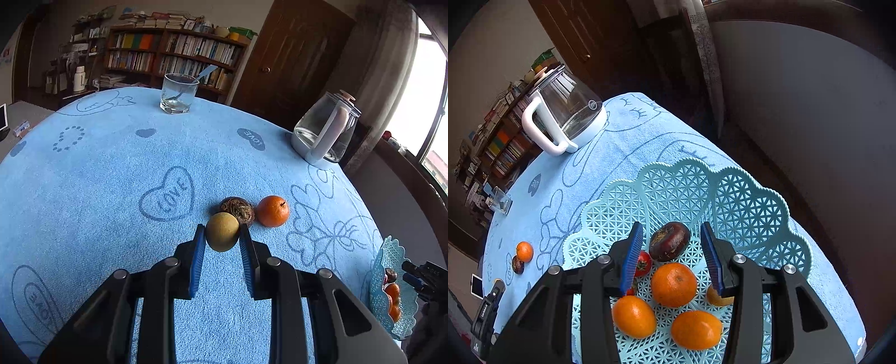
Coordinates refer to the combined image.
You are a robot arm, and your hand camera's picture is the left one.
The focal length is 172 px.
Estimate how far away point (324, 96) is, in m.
0.33
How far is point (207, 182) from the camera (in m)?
0.22
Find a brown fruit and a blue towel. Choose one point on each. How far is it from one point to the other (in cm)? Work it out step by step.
Brown fruit: pixel (238, 210), depth ≈ 17.6 cm
Blue towel: pixel (98, 182), depth ≈ 15.6 cm
Difference across the image ≈ 15.7 cm
Depth difference = 17.6 - 15.6 = 2.0 cm
Distance = sqrt(difference across the image^2 + depth difference^2) = sqrt(15.7^2 + 2.0^2) = 15.8 cm
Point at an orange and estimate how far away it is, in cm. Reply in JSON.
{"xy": [273, 211], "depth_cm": 18.6}
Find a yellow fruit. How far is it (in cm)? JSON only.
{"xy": [223, 231], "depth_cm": 11.1}
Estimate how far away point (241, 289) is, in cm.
13.7
